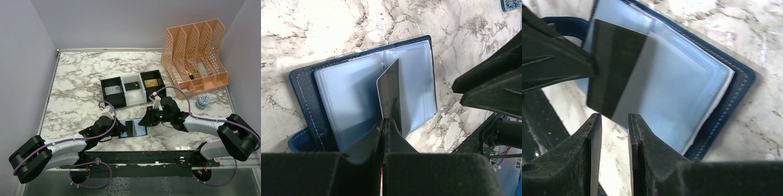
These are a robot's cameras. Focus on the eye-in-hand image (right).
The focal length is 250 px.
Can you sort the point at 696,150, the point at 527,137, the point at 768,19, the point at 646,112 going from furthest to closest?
the point at 527,137, the point at 646,112, the point at 696,150, the point at 768,19

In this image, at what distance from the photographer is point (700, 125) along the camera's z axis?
0.168 m

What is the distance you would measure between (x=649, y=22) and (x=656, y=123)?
7.8 centimetres

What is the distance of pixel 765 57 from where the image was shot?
15.0 cm

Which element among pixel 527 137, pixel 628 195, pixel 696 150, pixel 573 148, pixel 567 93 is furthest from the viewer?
pixel 527 137

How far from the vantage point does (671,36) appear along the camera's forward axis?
0.584ft

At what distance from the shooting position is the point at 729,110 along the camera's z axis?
0.160 metres

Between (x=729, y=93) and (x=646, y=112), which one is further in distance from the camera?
(x=646, y=112)

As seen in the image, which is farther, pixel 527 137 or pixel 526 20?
pixel 527 137

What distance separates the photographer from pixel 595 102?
0.732ft

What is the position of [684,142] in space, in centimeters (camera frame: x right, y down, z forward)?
(2.2, 3.1, 17.9)

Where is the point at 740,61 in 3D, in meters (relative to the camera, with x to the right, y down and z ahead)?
(0.054, -0.023, 0.159)

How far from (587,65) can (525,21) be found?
59 mm

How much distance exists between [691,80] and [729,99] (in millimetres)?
27

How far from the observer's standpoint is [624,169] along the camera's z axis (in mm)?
237

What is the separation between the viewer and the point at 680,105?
0.582 feet

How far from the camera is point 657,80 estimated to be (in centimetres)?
18.8

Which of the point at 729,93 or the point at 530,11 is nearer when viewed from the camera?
the point at 729,93

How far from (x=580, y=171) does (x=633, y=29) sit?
0.476 ft

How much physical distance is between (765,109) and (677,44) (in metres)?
0.069

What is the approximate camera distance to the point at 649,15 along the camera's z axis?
0.629 feet

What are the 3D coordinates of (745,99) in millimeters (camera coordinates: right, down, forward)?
(57, 1, 160)

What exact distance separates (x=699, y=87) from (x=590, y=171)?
0.310 ft
